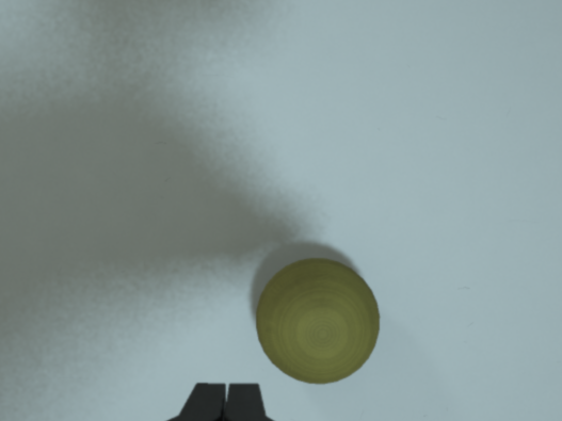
measured distance the ball at (317, 321) to point (35, 124) (centimetres) = 20.4
farthest of the ball at (317, 321) and point (123, 388) = point (123, 388)
point (35, 124) observed depth (centimetres) = 33.4
farther object (point (305, 346) | point (185, 30)) = point (185, 30)
point (123, 388) distance from point (60, 139) (centimetres) = 15.5
point (360, 144) distance from viewpoint (centimetres) = 33.8
depth reading for point (60, 139) (centimetres) = 33.4
